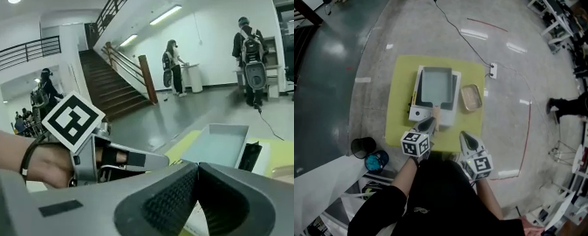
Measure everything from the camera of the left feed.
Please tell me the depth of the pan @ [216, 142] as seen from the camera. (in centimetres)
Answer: ~39.5 centimetres
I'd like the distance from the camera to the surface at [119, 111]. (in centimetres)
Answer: ~337.5 centimetres
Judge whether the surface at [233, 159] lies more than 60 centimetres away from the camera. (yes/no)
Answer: no
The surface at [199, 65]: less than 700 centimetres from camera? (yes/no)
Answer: yes
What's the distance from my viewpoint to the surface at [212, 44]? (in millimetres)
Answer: ~2753 millimetres
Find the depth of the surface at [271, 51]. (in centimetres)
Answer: ~155.9 centimetres
